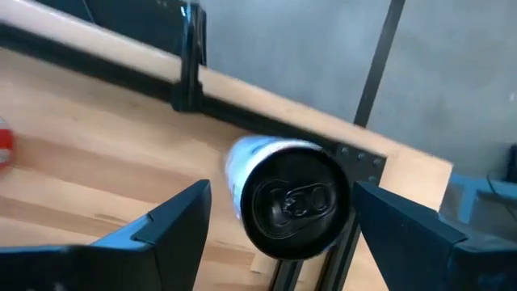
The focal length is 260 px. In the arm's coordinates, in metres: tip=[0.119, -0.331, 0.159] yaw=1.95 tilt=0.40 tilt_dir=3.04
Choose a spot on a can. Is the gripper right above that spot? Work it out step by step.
Can: at (287, 182)
Going straight down, the gripper lands at: (284, 188)
Offset right in the image ~ 0.002 m
Offset up in the image ~ 0.002 m
Image right, in the arm's axes = (cos(yaw), sin(yaw)) = (cos(1.95), sin(1.95)) = (-0.370, 0.929)
Image up, in the arm's axes = (-sin(yaw), cos(yaw)) = (-0.929, -0.370)
Move = offset right * image right + offset up * image up = 0.002 * (-0.370, 0.929) + 0.002 * (-0.929, -0.370) = (-0.003, 0.001) m
Target = tip + move = (0.119, -0.331) + (-0.003, 0.001) = (0.116, -0.330) m
Distance to move = sqrt((-0.003)**2 + 0.001**2) = 0.003 m
Lined up (within 0.02 m)? 0.003 < 0.02, so yes
